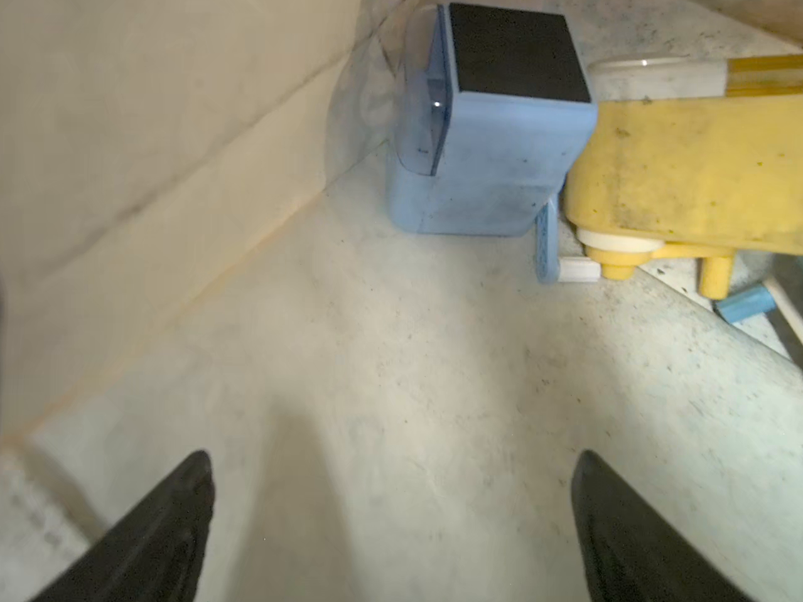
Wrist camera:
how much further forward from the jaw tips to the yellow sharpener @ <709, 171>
~9.4 centimeters

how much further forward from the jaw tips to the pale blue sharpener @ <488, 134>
~8.0 centimeters

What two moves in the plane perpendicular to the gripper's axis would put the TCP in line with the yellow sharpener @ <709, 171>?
Right 12.2 centimeters; up 3.8 centimeters

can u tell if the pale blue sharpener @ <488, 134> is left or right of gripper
Right

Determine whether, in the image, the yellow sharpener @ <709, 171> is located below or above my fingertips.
Above

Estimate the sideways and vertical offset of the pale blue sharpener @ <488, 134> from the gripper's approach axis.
Right 3.3 centimeters; up 5.4 centimeters

